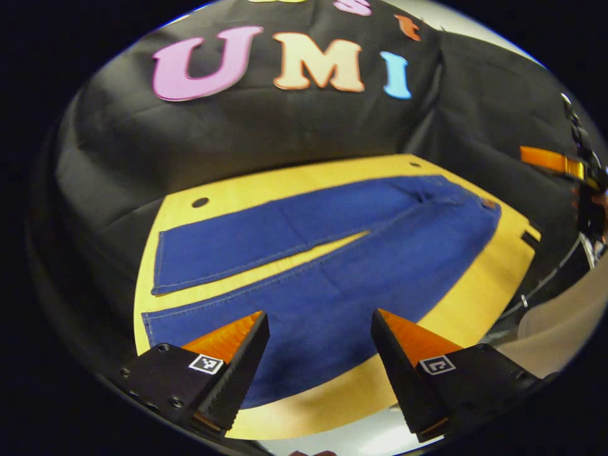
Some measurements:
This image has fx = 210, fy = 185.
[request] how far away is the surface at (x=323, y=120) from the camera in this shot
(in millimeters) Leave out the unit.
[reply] 567
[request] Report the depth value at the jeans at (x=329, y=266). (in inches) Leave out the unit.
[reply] 12
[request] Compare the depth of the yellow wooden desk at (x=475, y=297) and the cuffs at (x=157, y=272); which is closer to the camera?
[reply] yellow wooden desk
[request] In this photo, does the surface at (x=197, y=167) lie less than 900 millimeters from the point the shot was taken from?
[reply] yes
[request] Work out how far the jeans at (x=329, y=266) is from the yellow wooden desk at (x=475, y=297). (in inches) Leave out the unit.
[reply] 10
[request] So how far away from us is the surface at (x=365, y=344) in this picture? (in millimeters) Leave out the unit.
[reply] 186
